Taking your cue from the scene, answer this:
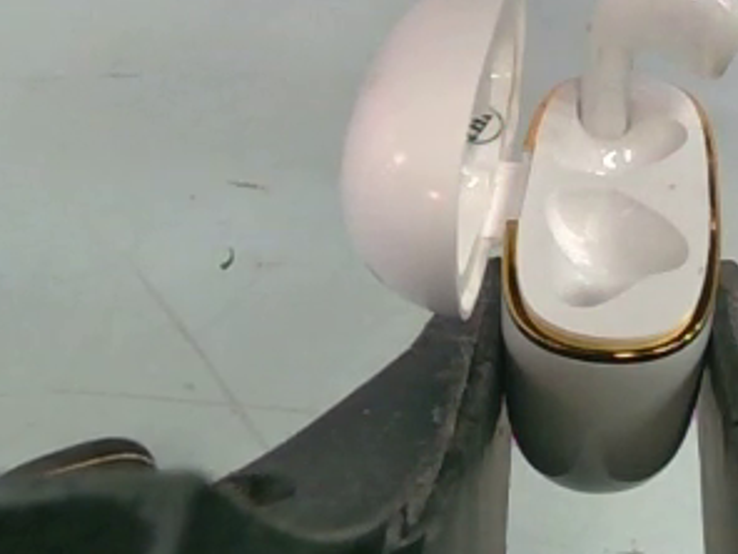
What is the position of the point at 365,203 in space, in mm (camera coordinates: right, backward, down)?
(0, -103, -7)

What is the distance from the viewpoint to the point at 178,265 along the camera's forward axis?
0.469 meters

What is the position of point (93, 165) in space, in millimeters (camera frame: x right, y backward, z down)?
(-123, -540, -53)

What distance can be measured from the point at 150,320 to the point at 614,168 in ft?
1.135

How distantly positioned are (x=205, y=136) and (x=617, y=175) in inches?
16.92

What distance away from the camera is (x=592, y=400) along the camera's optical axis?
4.18 inches

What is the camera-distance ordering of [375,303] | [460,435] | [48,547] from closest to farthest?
[48,547] < [460,435] < [375,303]

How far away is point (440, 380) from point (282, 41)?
0.500 meters

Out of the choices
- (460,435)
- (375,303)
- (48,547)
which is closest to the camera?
(48,547)

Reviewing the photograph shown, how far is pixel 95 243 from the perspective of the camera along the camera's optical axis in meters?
0.496

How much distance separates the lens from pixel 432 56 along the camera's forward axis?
0.110 metres

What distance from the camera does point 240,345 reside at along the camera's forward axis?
42.4 centimetres

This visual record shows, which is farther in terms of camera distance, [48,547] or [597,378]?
[597,378]

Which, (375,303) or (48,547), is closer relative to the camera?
(48,547)

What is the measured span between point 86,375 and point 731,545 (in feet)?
1.228

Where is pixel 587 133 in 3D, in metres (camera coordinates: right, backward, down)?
(0.026, -0.125, -0.017)

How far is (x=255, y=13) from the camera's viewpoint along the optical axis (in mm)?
609

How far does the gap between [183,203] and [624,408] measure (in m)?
0.408

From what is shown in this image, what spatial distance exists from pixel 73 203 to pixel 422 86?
0.435 m

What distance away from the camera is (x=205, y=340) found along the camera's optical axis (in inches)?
16.98

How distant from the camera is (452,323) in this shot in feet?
0.379

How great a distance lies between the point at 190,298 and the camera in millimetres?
451
